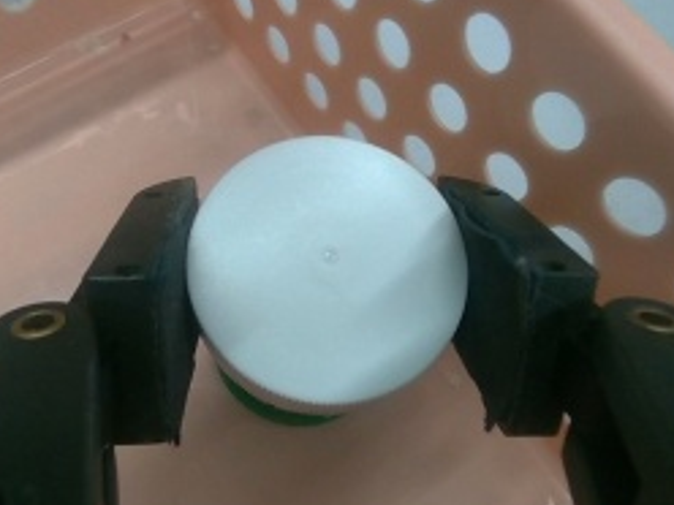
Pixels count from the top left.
**Question:** How far does the camera sit from the round white cap @ (x=324, y=264)?
**Answer:** The round white cap @ (x=324, y=264) sits about 7.7 cm away.

**Question:** Nearer to camera: the surface at (x=574, y=327), or the surface at (x=365, y=430)?
**Answer:** Closer: the surface at (x=574, y=327)

**Question:** Identify whichever of the surface at (x=240, y=498) and the surface at (x=134, y=69) lies farther from the camera.
**Answer:** That would be the surface at (x=134, y=69).

**Question:** How far is the surface at (x=14, y=153) from me, looking through this camera?
**Answer:** 13.9 cm.

**Question:** How far away does the surface at (x=9, y=33) sit from the point where this was shot?
**Answer:** The depth is 13.5 cm.

**Question:** How far apart, point to point, are the round white cap @ (x=324, y=264) and the surface at (x=574, y=327)?
**Answer:** Somewhere around 3.1 cm.

**Question:** Looking at this photo, what's the depth of the surface at (x=91, y=204)?
**Answer:** It's about 13.8 cm away.

